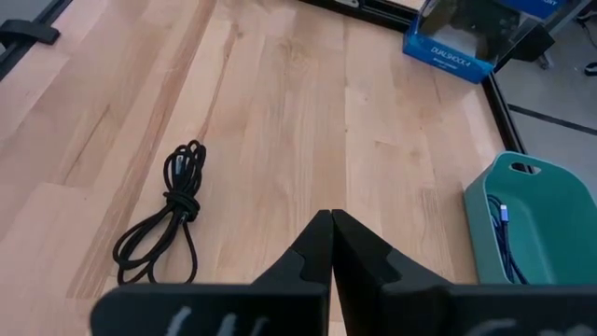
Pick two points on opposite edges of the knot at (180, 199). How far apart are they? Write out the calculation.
Actual size ≈ 3.5 cm
Opposite edges: (170, 191), (197, 214)
Size in pixels = √((197 - 170)² + (214 - 191)²) = 35 px
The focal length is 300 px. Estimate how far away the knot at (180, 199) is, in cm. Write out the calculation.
Distance from the camera = focal length · actual size / size in pixels = 300 · 3.5 / 35 = 30.0 cm
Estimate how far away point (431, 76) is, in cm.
56.6
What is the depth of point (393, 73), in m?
0.538
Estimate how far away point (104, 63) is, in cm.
38.7
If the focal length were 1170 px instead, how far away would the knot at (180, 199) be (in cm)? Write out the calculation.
Distance from the camera = focal length · actual size / size in pixels = 1170 · 3.5 / 35 = 117.0 cm
